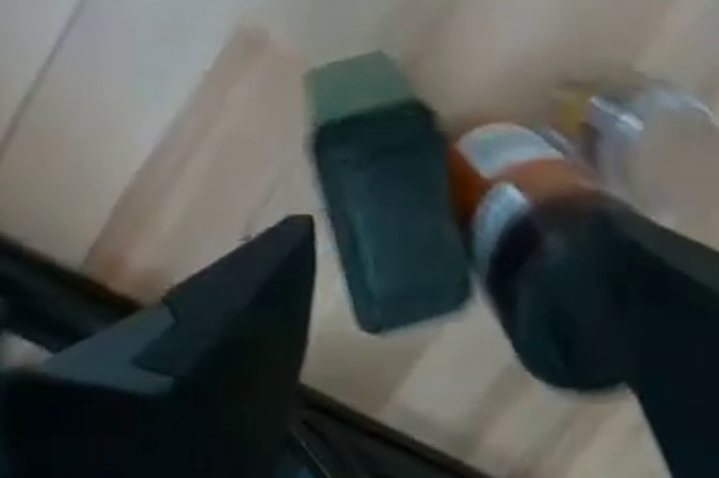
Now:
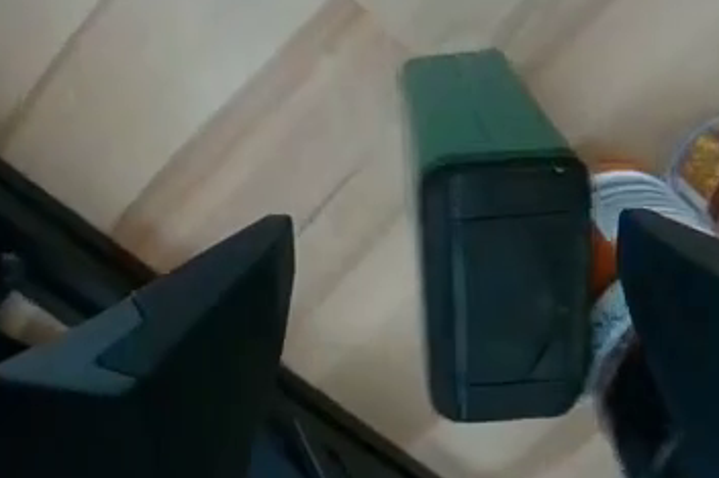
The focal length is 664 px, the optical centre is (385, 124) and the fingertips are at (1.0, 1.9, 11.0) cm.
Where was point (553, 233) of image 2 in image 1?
[419, 164]
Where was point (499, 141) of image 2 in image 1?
[365, 103]
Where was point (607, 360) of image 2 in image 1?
[485, 249]
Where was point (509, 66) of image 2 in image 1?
[393, 63]
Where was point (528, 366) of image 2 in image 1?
[422, 274]
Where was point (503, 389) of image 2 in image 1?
[408, 298]
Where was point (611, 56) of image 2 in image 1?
[475, 40]
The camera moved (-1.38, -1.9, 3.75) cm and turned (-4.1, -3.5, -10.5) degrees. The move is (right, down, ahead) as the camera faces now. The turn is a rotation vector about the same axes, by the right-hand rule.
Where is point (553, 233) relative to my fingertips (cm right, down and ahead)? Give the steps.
In image 1: (419, 164)
Lens distortion: small
With the camera's turn undone = (419, 164) rotated by (4.1, 3.5, 10.5) degrees = (456, 126)
Parallax in y = 126 - 233 = -107 px
Pixels from centre = 126 - 124 = 2 px
Depth = (focal length · move down - pixels from centre · move ahead) / parallax = (664 · (-1.9) - 2 · 3.75) / (-107) = (-1261.6 - 7.5) / (-107) = -1269.1 / (-107) = 11.9 cm
Right of the camera = (x - centre x) · depth / focal length = (553 - 385) · 11.9 / 664 = 3.0 cm
Down from the camera = (y - centre y) · depth / focal length = (233 - 124) · 11.9 / 664 = 2.0 cm
Offset = (right, down, depth) - fingertips = (3.0, 2.0, 11.9) - (1.0, 1.9, 11.0) = (2.0, 0.1, 0.9) cm
Between the fingers? maybe
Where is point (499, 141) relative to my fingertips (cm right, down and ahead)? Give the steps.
In image 1: (365, 103)
Lens distortion: small
With the camera's turn undone = (365, 103) rotated by (4.1, 3.5, 10.5) degrees = (414, 56)
Parallax in x = 414 - 499 = -85 px
Pixels from centre = 414 - 385 = 29 px
Depth = (focal length · move right - pixels from centre · move ahead) / parallax = (664 · (-1.38) - 29 · 3.75) / (-85) = (-916.32 - 108.75) / (-85) = -1025.07 / (-85) = 12.1 cm
Right of the camera = (x - centre x) · depth / focal length = (499 - 385) · 12.1 / 664 = 2.1 cm
Down from the camera = (y - centre y) · depth / focal length = (141 - 124) · 12.1 / 664 = 0.3 cm
Offset = (right, down, depth) - fingertips = (2.1, 0.3, 12.1) - (1.0, 1.9, 11.0) = (1.1, -1.6, 1.1) cm
Between the fingers? no
